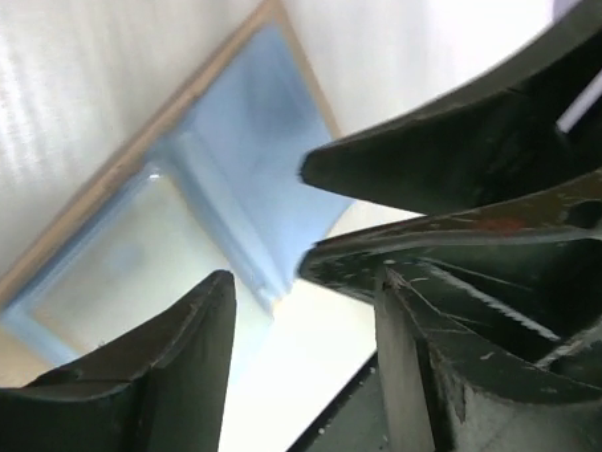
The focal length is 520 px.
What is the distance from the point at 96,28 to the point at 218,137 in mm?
54

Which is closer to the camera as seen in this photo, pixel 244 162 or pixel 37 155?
pixel 37 155

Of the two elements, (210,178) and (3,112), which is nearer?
(3,112)

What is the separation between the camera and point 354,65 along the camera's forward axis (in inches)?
9.59

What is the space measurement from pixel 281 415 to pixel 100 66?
0.184m

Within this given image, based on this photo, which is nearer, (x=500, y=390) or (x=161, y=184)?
(x=500, y=390)

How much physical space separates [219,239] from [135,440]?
128mm

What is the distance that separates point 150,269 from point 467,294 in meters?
0.100

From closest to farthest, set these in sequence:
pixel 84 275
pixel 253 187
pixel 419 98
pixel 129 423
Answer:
pixel 129 423 < pixel 84 275 < pixel 253 187 < pixel 419 98

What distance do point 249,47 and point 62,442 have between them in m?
0.161

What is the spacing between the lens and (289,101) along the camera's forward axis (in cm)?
21.1

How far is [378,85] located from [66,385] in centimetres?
22.8

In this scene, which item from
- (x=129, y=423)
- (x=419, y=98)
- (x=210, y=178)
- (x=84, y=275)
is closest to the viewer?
(x=129, y=423)

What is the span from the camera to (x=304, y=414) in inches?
10.78

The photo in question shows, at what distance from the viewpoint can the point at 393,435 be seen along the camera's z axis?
119mm

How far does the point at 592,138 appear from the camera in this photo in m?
0.166

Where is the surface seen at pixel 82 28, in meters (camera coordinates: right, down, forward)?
(-0.059, -0.054, 0.138)

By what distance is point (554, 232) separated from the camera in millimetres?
129

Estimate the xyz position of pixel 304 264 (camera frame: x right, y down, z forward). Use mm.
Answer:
(1, 11, 156)

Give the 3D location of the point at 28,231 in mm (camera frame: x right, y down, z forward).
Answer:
(-72, 1, 135)

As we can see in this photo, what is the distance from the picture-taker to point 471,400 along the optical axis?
63 mm

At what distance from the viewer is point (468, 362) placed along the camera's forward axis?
0.082 m

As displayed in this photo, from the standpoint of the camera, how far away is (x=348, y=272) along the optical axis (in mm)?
155
